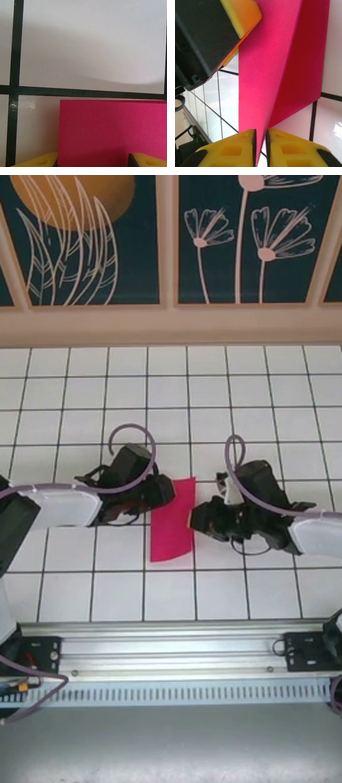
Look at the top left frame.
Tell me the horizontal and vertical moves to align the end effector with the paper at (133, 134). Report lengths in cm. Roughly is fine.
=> right: 2 / up: 1
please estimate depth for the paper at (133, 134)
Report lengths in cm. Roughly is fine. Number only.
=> 9
